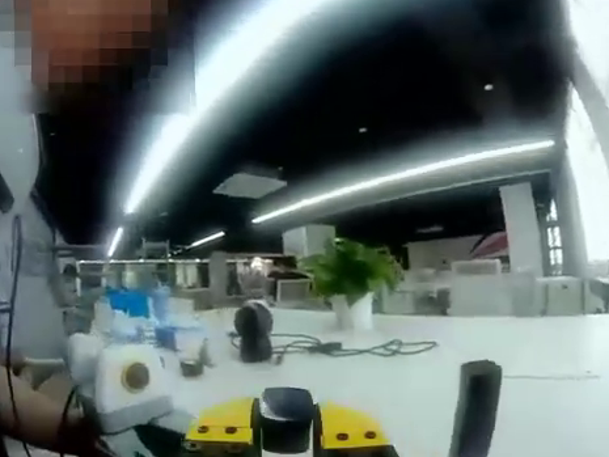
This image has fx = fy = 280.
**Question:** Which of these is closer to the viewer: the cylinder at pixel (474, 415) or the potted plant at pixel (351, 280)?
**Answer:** cylinder

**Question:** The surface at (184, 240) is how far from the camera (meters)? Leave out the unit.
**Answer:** 5.56

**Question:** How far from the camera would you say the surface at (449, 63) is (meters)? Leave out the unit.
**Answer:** 1.89

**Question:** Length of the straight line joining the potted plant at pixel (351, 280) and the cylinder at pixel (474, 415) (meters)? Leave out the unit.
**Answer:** 0.75

